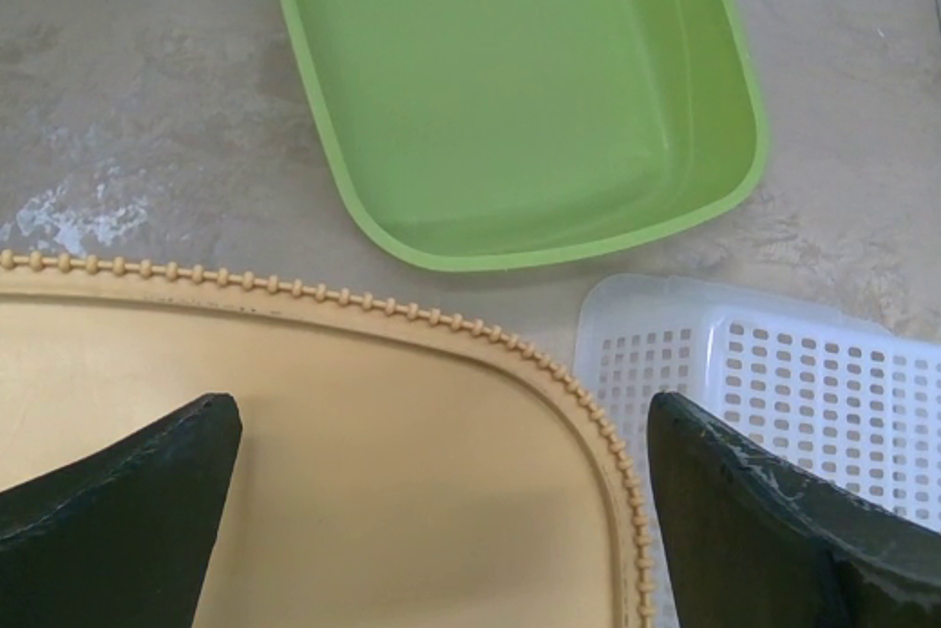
left shift needed to align gripper with the green tub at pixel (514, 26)?
Answer: no
Give the along-axis distance from the fingertip plane to the green tub. I need it in metres. A rough figure will do. Number only.
Answer: 0.41
What is the Euclidean distance from the gripper fingertips to the tray at pixel (427, 570) (metres)? A rough figure will do. Number only.
Answer: 0.05
